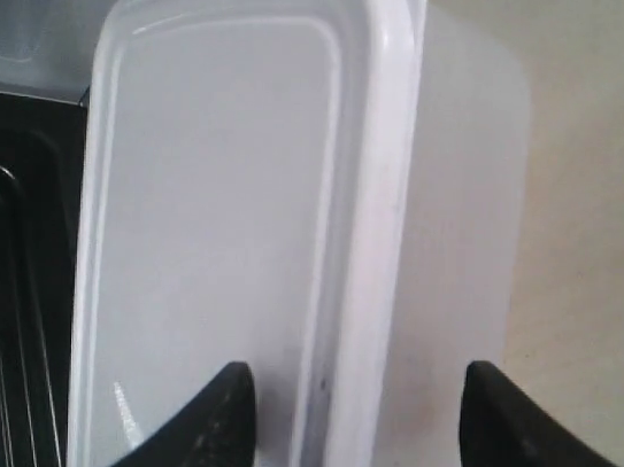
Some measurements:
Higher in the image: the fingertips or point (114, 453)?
The fingertips
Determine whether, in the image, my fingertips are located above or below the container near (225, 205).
Below
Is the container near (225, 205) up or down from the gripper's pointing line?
Up
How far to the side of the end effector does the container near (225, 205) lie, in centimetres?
Left by 3.2 cm
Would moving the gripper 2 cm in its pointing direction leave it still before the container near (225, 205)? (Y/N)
Y
